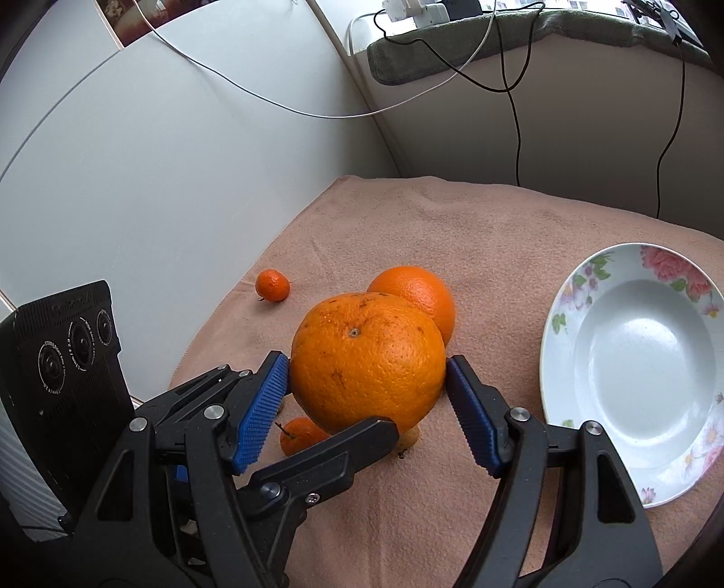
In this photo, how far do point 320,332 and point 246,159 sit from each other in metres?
0.319

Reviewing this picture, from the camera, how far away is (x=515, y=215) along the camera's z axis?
0.782 ft

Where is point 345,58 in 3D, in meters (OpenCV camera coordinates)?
(-0.032, -0.403, 0.373)

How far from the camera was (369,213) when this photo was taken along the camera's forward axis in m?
0.347

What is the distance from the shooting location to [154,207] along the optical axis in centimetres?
25.2

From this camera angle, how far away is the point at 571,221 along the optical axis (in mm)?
204

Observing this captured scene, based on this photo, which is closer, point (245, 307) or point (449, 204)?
point (449, 204)

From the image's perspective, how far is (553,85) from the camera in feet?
0.721

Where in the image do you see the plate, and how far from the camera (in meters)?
[561, 326], 0.138 meters

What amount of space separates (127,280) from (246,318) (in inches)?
6.51

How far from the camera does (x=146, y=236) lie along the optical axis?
254 mm

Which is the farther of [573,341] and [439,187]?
[439,187]

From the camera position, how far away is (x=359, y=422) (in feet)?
0.311

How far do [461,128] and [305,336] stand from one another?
1.357 ft

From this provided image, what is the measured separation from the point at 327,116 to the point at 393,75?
0.131m

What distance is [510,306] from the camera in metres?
0.190

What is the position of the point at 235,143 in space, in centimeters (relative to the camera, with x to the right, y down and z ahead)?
(-17.0, -18.9, 30.6)

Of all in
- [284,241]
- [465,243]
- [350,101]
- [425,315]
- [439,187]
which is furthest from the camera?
[350,101]
